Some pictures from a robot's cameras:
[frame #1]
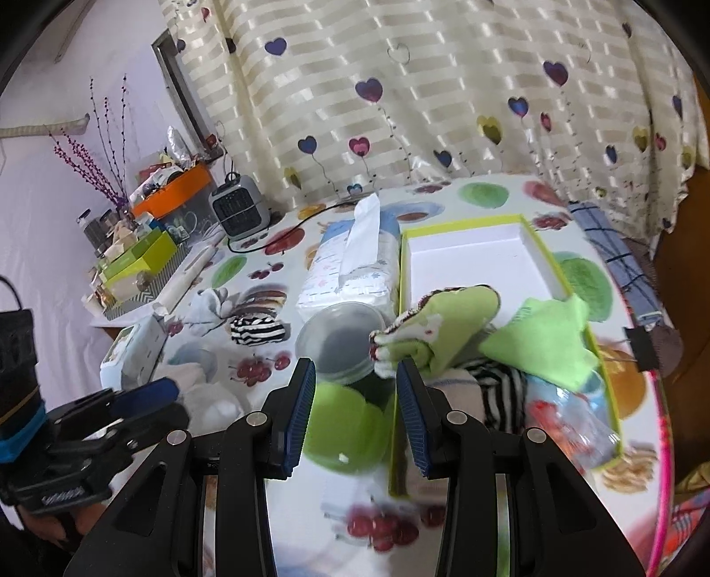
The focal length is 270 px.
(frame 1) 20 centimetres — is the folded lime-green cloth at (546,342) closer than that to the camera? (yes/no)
yes
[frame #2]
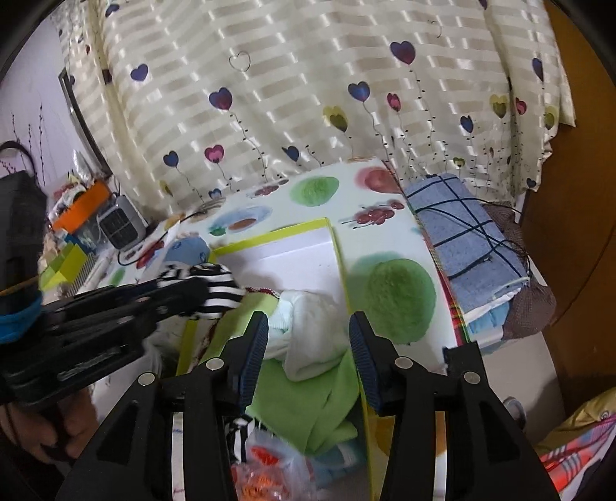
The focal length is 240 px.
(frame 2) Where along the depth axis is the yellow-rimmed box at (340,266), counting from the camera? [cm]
approx. 20.4 centimetres
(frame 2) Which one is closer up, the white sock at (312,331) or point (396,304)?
the white sock at (312,331)
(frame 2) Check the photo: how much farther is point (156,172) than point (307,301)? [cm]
approx. 37.5 centimetres
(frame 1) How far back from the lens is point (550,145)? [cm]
approx. 44.0 centimetres
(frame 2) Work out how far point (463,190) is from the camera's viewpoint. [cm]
approx. 49.3 centimetres
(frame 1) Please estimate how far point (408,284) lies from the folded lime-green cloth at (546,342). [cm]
approx. 15.8 centimetres
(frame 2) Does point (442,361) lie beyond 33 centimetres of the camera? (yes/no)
no
